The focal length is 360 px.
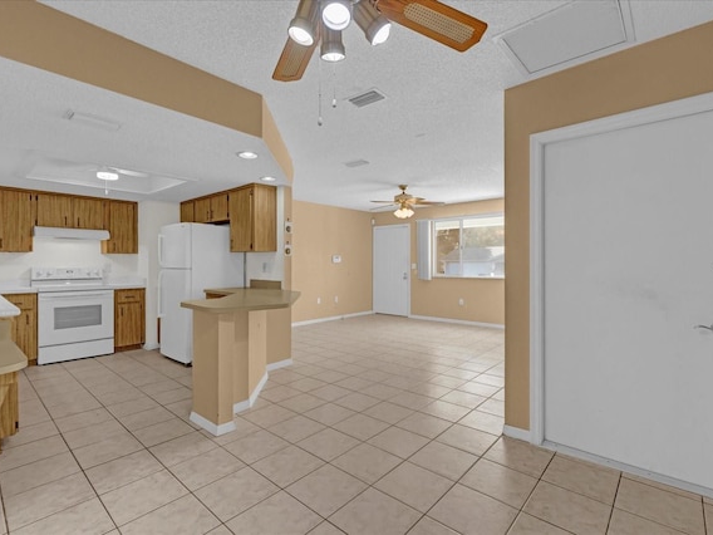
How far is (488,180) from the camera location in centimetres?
535

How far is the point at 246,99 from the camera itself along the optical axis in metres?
2.58

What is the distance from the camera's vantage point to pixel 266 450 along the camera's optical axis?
250 centimetres

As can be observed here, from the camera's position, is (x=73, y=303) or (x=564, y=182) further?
(x=73, y=303)

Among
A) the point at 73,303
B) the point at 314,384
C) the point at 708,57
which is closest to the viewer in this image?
the point at 708,57

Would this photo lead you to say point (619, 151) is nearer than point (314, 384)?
Yes

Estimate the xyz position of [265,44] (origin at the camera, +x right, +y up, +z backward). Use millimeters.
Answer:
(-507, 1244, -2023)

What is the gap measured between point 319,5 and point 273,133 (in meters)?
1.99

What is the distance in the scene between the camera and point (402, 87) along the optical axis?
250 centimetres

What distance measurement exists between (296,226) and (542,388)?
5.60 m

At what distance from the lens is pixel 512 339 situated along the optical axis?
8.63 feet

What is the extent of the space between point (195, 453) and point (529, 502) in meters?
2.08

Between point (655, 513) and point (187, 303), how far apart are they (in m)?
3.20

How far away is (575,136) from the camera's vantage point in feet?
7.75

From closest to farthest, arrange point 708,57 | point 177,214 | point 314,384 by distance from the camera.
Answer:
point 708,57
point 314,384
point 177,214

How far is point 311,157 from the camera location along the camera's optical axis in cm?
414

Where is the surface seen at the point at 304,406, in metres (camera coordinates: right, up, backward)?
(-0.47, -1.24, -3.24)

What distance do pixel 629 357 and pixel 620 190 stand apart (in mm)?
1028

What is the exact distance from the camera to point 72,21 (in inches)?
71.3

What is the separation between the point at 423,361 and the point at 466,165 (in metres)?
2.56

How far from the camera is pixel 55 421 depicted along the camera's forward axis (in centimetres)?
294

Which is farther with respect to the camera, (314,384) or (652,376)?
(314,384)

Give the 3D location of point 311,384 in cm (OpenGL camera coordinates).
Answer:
(-47, -123, -381)
